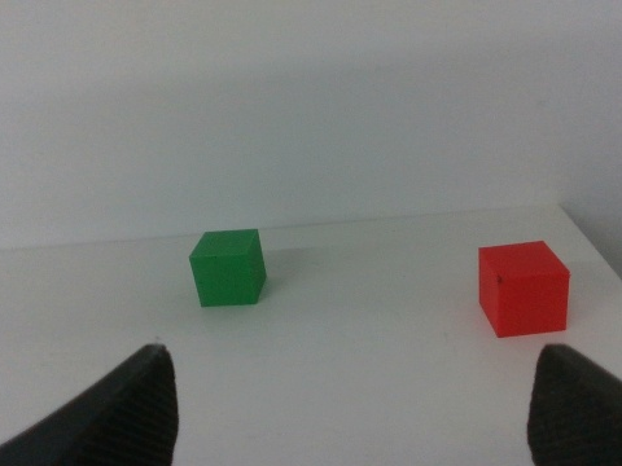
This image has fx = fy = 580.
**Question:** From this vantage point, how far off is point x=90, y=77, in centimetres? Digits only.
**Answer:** 59.6

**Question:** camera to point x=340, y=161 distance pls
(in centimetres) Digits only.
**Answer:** 62.9

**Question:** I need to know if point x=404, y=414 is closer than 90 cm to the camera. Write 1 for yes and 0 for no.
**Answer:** 1

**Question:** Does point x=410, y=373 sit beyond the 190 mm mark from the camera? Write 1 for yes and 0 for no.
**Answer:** 1

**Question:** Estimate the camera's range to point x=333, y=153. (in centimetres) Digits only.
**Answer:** 62.5

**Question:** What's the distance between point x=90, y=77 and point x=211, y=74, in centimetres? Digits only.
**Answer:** 12.3

